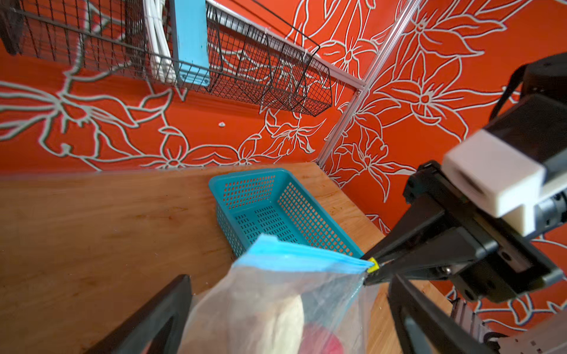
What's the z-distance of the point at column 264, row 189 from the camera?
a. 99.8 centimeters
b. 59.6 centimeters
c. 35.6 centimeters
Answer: b
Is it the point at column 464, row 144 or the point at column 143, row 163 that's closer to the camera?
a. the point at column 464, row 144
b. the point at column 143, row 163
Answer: a
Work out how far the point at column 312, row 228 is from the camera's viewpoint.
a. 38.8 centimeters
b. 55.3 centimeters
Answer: b
